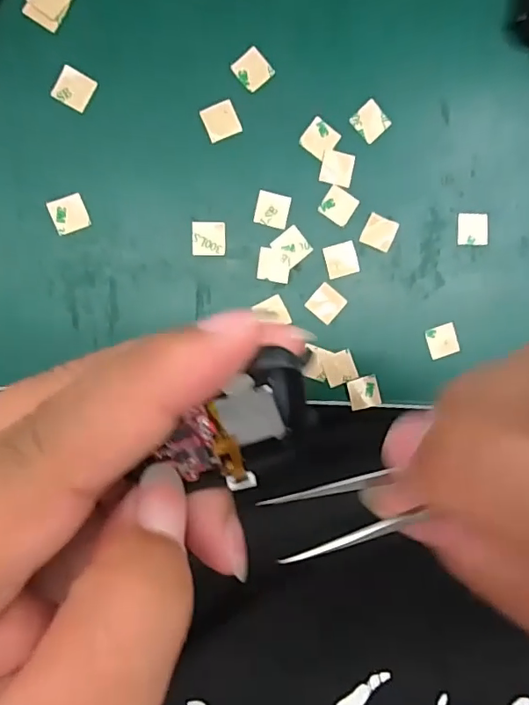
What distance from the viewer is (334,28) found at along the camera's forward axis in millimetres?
243

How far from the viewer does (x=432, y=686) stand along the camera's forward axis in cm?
18.2

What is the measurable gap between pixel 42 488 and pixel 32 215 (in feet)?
0.60

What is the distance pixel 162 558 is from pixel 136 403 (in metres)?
0.04

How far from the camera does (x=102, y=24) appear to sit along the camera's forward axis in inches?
9.11

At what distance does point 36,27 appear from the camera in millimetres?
228

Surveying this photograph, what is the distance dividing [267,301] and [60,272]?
0.314 feet

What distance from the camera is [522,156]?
260mm

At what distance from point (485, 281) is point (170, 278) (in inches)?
6.15

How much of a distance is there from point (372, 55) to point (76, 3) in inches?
5.36

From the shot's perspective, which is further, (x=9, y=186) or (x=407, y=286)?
(x=407, y=286)

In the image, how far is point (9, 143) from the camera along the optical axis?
22.9 centimetres

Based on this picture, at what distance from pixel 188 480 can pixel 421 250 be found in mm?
178

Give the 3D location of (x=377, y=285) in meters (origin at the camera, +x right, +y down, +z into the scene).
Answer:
(0.055, -0.033, 0.254)

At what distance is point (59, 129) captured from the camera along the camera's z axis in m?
0.23

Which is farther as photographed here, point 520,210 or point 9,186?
point 520,210

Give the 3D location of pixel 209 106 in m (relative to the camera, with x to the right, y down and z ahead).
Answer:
(-0.025, -0.113, 0.239)

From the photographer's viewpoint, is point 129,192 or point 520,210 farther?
point 520,210

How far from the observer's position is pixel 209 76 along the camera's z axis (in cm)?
23.9

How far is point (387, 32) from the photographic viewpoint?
246 millimetres

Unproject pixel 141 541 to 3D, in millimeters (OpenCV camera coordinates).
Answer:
(-25, 39, 108)
